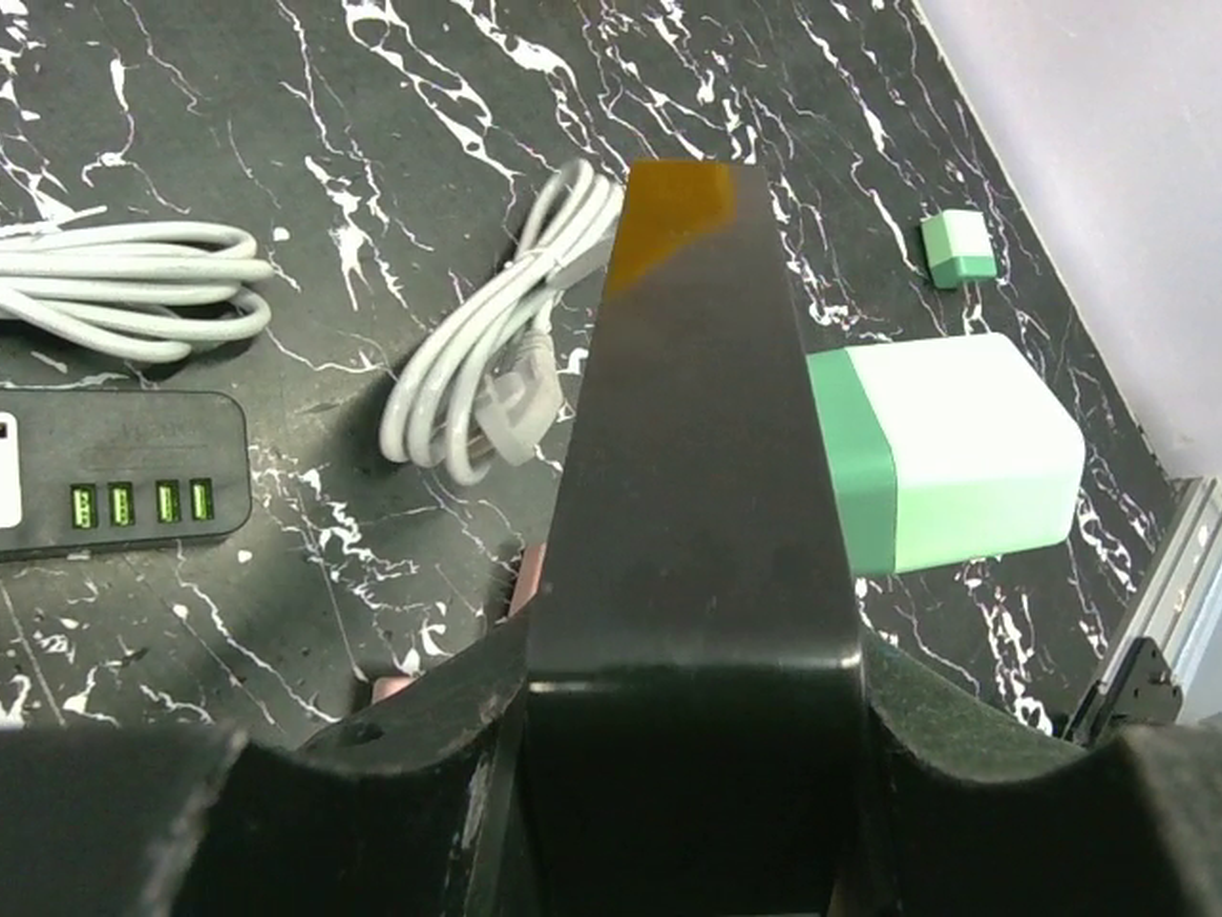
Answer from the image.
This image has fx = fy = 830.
So how far away from us is the block @ <961, 256> in this picture? Roughly is fine. Answer: Close to 53 cm.
Can the hand, opened 6.8 cm, get around the block @ <961, 256>? Write 1 for yes and 0 for no. Answer: 1
How far apart are the black power strip @ <56, 472> and the block @ <961, 256> in real space, point to point? Roughly is fine. Answer: Straight line: 48 cm.
